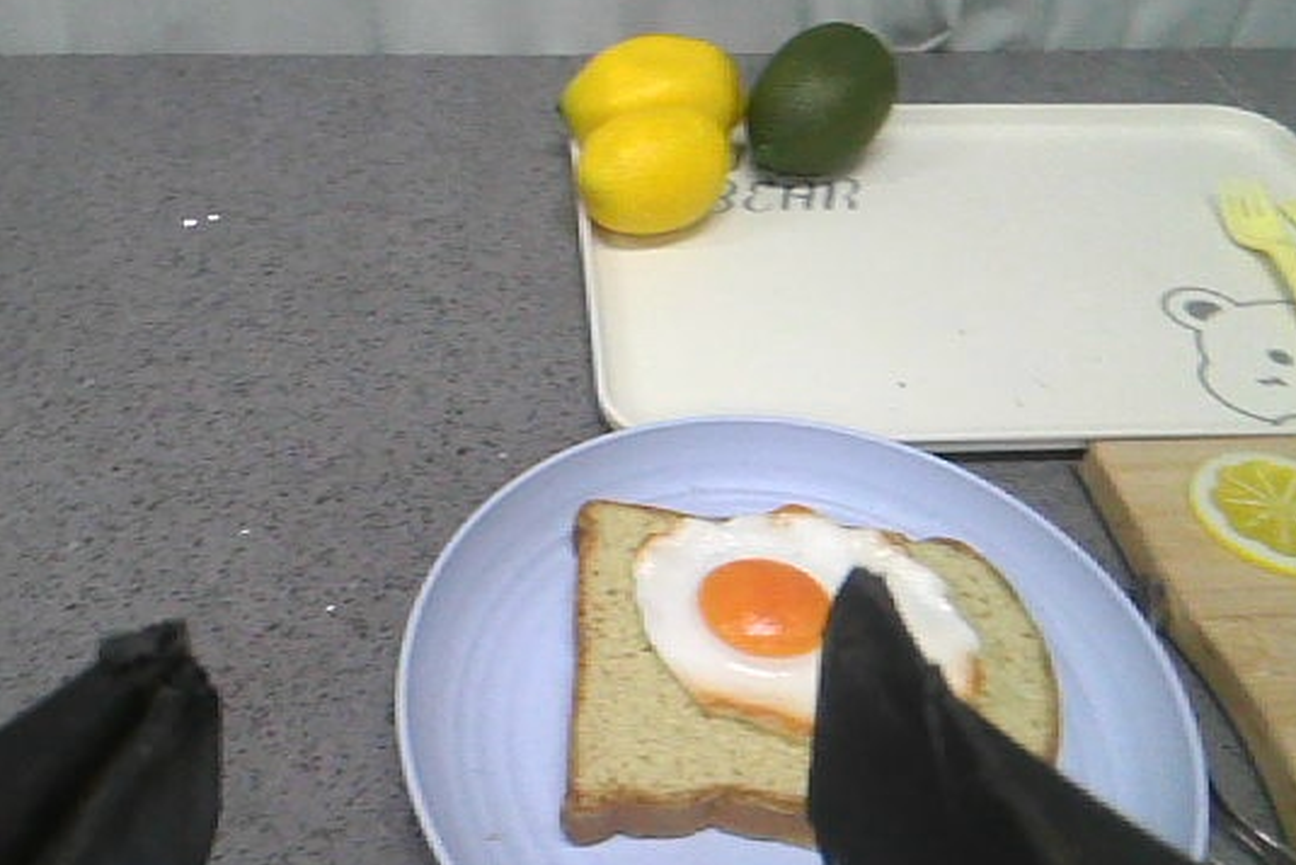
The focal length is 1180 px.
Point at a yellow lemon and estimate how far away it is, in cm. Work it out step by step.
Location: (655, 69)
Edge pixels: (566, 90), (740, 78)
Apparent size = sqrt((740 - 566)**2 + (90 - 78)**2) = 174 px
Real size ~ 8.4 cm
Depth = focal length * real size / apparent size = 1180 * 8.4 / 174 = 57.0 cm
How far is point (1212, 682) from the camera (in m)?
0.371
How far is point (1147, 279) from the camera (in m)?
0.540
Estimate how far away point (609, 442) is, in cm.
41.2
